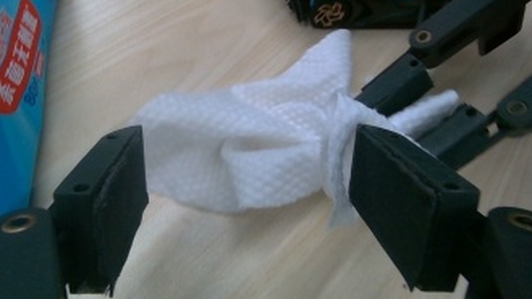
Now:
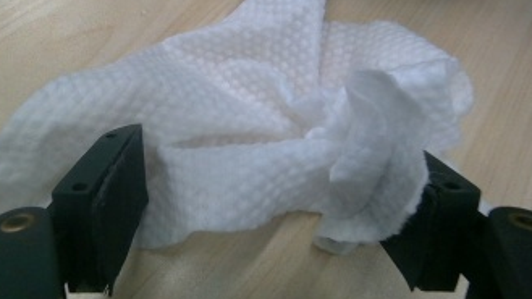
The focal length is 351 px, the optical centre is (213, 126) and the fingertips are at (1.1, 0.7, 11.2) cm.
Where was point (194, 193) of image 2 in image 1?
[237, 181]
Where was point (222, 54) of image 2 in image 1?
[274, 99]
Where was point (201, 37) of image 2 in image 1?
[260, 87]
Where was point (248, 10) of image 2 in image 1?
[296, 70]
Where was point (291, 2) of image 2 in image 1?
[328, 67]
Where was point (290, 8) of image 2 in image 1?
[326, 71]
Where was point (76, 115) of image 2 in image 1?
[177, 118]
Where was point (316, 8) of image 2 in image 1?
[345, 72]
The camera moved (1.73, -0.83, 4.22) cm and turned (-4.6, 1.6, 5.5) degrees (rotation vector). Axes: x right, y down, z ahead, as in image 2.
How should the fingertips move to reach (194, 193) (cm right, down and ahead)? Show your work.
Match in image 1: (237, 181)
Lens distortion: small
With the camera's turn undone = (237, 181) rotated by (4.6, -1.6, -5.5) degrees = (231, 150)
Disparity in y = 150 - 193 = -43 px
Pixels from centre = 150 - 126 = 24 px
Depth = (focal length * move down - pixels from centre * move ahead) / disparity = (351 * (-0.83) - 24 * 4.22) / (-43) = (-291.33 - 101.28) / (-43) = -392.61 / (-43) = 9.1 cm
Right of the camera = (x - centre x) * depth / focal length = (194 - 213) * 9.1 / 351 = -0.5 cm
Down from the camera = (y - centre y) * depth / focal length = (193 - 126) * 9.1 / 351 = 1.7 cm
Offset = (right, down, depth) - fingertips = (-0.5, 1.7, 9.1) - (1.1, 0.7, 11.2) = (-1.6, 1.0, -2.1) cm
Is that point where the fingertips would close? yes
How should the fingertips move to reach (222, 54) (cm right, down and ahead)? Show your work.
Match in image 1: (274, 99)
Lens distortion: small
With the camera's turn undone = (274, 99) rotated by (4.6, -1.6, -5.5) degrees = (260, 65)
Disparity in x = 260 - 222 = 38 px
Pixels from centre = 260 - 213 = 47 px
Depth = (focal length * move right - pixels from centre * move ahead) / disparity = (351 * 1.73 - 47 * 4.22) / 38 = (607.23 - 198.34) / 38 = 408.89 / 38 = 10.8 cm
Right of the camera = (x - centre x) * depth / focal length = (222 - 213) * 10.8 / 351 = 0.3 cm
Down from the camera = (y - centre y) * depth / focal length = (54 - 126) * 10.8 / 351 = -2.2 cm
Offset = (right, down, depth) - fingertips = (0.3, -2.2, 10.8) - (1.1, 0.7, 11.2) = (-0.8, -2.9, -0.4) cm
Is that point where the fingertips would close? no
